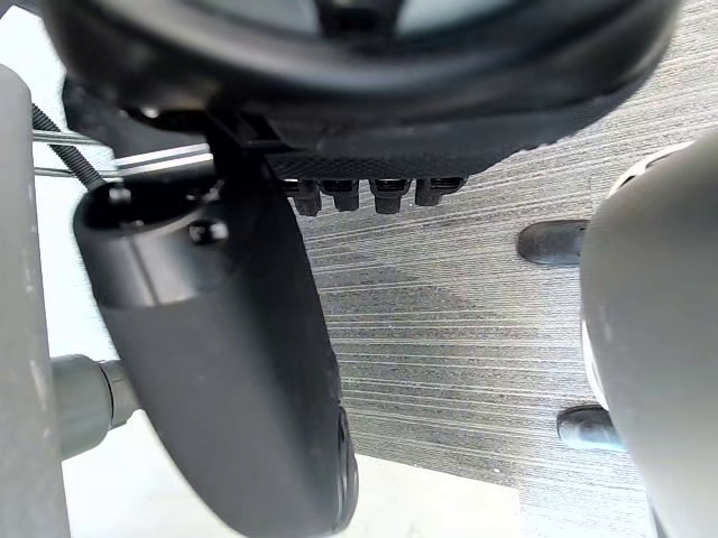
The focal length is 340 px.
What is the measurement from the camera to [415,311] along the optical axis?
2.095 ft

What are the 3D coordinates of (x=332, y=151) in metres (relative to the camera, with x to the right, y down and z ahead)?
(-0.006, -0.023, 0.063)

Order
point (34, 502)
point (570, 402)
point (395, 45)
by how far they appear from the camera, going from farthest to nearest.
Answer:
point (570, 402), point (34, 502), point (395, 45)

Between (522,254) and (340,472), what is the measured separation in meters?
0.545

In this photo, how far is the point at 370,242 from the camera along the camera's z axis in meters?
0.668

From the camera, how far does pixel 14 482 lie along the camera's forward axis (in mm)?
164

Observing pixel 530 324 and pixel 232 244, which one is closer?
pixel 232 244

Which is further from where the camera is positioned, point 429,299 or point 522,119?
point 429,299

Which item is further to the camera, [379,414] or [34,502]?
[379,414]

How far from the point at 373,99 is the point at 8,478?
0.248 m

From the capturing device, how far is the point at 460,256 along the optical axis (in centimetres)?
59.5

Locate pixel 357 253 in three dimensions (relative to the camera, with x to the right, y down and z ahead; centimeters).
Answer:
(-1.7, -4.1, 68.2)

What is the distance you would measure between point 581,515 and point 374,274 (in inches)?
20.76

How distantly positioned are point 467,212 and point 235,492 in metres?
0.579

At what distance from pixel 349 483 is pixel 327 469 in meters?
0.019

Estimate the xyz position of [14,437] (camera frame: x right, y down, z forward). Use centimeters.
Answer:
(-18.2, 8.5, 17.1)

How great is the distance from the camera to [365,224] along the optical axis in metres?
0.670

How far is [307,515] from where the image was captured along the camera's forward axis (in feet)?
0.219

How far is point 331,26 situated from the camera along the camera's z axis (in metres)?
0.041

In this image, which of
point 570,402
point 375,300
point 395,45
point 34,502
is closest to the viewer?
point 395,45

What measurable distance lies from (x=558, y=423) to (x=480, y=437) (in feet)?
0.427

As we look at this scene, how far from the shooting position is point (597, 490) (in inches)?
20.99

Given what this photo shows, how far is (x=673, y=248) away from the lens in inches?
4.54
